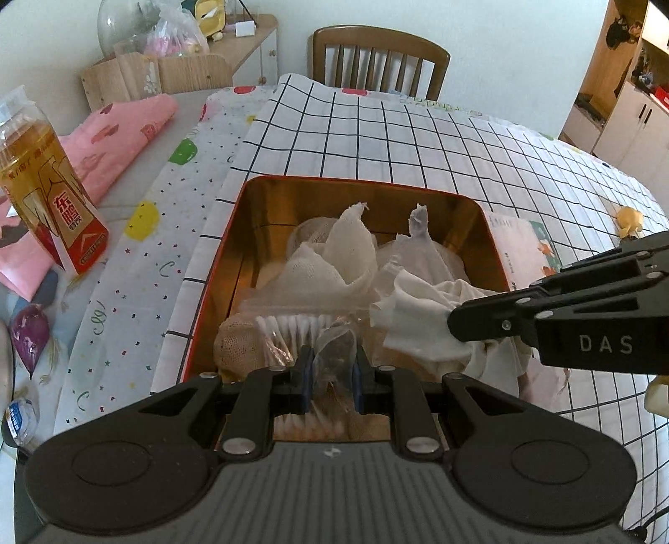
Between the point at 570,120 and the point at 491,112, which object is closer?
the point at 491,112

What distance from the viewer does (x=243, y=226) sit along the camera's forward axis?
0.701ft

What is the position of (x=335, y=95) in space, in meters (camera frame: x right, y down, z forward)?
(0.006, -0.289, 0.433)

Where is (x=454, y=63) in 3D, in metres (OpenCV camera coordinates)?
(0.456, -0.801, 0.896)

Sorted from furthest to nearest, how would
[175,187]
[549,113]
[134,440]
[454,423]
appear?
[549,113], [175,187], [454,423], [134,440]

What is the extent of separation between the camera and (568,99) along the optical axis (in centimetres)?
90.9

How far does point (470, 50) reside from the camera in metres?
0.842

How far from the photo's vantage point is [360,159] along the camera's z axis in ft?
1.112

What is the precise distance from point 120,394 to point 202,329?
0.342 feet

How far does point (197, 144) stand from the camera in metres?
0.344

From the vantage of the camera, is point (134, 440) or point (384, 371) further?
point (384, 371)

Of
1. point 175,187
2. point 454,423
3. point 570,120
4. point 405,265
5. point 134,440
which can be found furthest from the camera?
point 570,120

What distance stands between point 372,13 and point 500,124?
71.6 cm

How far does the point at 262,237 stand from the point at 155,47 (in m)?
0.521

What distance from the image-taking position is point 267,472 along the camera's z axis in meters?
0.050

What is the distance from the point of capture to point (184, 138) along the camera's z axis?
1.155 ft

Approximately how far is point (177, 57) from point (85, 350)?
20.18 inches

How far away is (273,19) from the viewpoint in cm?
76.4

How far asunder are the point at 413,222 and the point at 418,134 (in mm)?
263

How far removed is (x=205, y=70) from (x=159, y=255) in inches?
16.12

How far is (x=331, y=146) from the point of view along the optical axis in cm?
34.9

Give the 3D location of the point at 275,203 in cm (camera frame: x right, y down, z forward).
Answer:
(-4.3, -5.8, 23.1)

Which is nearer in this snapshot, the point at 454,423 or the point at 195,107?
the point at 454,423
